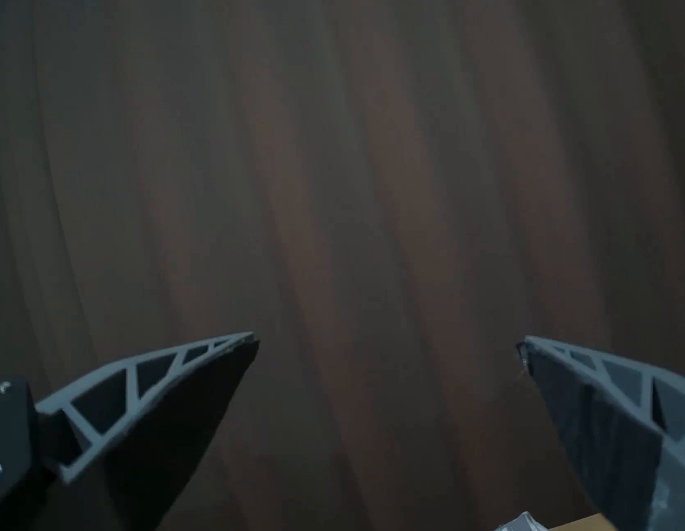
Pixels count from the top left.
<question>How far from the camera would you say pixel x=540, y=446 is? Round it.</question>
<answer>About 0.74 meters</answer>
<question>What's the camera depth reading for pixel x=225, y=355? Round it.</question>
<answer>About 0.10 meters</answer>
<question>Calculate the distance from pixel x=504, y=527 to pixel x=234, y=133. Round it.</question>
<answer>About 0.72 meters</answer>
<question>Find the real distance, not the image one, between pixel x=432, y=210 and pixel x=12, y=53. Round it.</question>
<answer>About 1.06 meters</answer>
